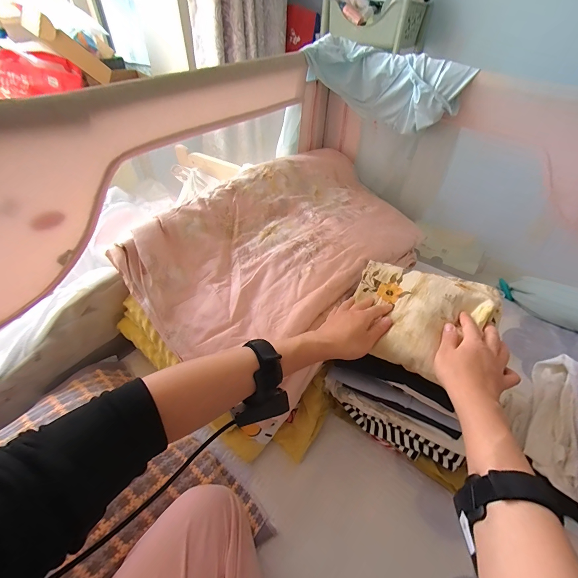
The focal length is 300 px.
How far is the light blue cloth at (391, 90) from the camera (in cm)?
76.9
